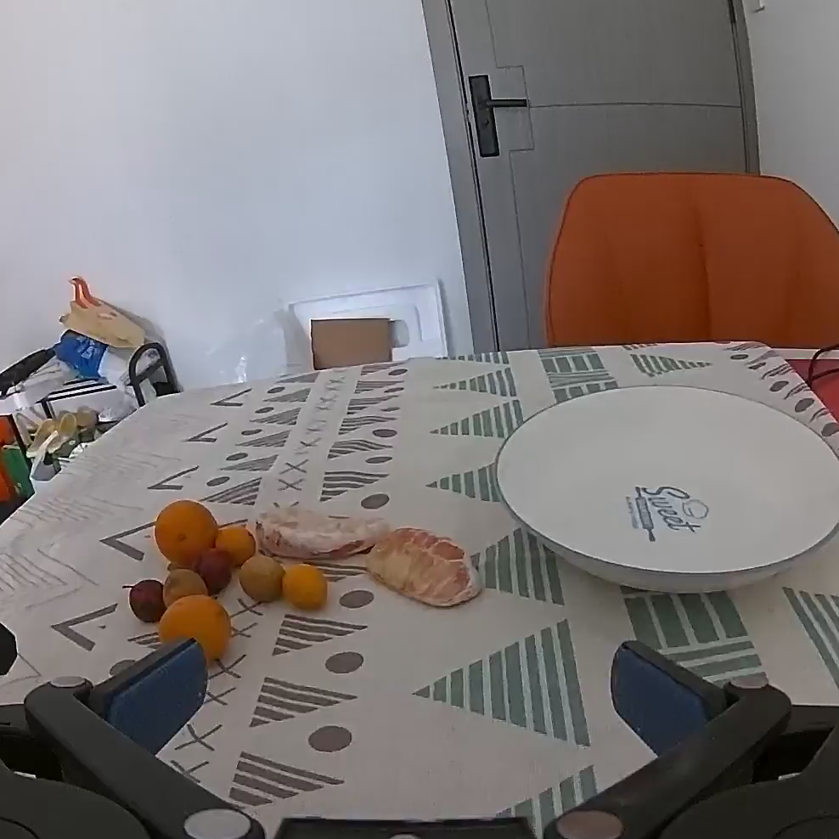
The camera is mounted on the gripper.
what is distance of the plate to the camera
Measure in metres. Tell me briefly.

Somewhere near 0.370 m.

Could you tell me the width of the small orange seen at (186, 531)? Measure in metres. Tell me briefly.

0.040 m

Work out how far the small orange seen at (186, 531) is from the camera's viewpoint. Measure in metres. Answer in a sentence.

The depth is 0.370 m.

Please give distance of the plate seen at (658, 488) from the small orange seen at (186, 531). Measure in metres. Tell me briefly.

Straight line: 0.290 m.

